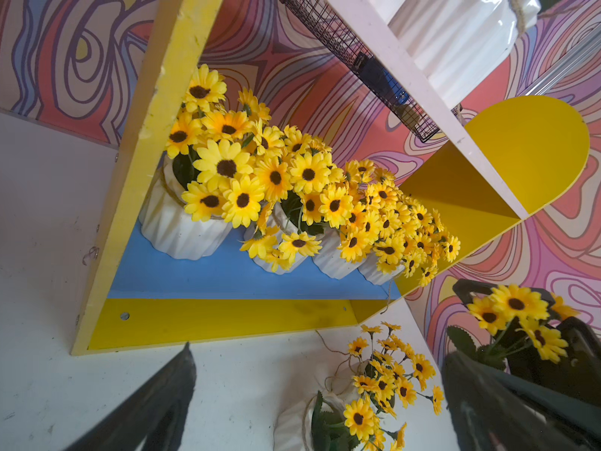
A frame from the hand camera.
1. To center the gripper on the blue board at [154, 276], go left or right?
Left
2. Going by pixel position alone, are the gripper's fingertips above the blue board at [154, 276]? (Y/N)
N
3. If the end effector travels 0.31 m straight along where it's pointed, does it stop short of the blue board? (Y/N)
N
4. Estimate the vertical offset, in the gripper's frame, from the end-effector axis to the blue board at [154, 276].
Down by 0.068 m
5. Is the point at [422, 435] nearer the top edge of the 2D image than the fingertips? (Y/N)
N
